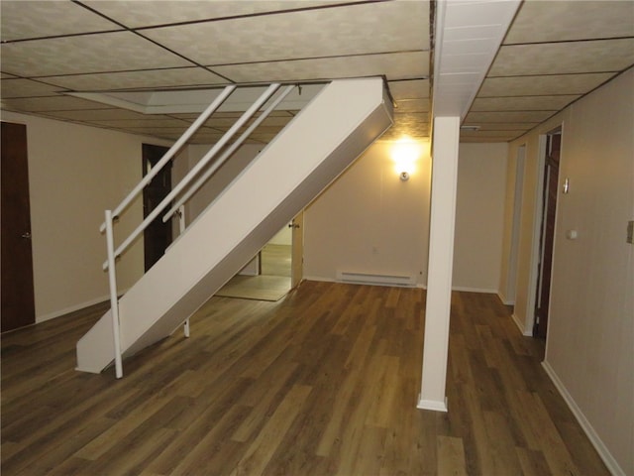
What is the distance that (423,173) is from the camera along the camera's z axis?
622cm

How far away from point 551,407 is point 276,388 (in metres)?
2.02

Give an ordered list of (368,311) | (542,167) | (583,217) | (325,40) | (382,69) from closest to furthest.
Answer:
(325,40)
(382,69)
(583,217)
(542,167)
(368,311)

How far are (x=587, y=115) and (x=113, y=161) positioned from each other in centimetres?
524

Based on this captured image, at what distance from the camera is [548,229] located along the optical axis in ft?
13.6

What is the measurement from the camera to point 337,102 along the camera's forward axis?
8.50ft

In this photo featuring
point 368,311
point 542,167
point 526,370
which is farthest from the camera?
point 368,311

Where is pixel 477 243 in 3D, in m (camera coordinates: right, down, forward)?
(2.47, 0.08, 6.15)

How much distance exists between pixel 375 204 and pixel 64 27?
5124 mm

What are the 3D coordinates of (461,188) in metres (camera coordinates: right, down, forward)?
(2.21, -0.75, 6.15)

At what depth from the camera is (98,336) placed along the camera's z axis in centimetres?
336

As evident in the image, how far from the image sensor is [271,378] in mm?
3320

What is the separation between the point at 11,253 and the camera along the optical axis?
4141mm

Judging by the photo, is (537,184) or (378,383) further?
(537,184)

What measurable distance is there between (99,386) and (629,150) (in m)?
3.93

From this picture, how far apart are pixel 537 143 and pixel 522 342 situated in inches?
83.3

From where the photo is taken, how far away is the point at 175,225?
6.68 metres

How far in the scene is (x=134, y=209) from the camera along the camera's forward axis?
5.65 metres

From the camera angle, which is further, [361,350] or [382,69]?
[361,350]

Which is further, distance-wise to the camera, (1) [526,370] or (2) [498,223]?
(2) [498,223]

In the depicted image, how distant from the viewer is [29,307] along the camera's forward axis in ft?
14.2

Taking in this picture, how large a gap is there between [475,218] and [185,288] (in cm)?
461

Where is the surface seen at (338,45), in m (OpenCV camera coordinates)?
(0.10, -0.95, 1.98)
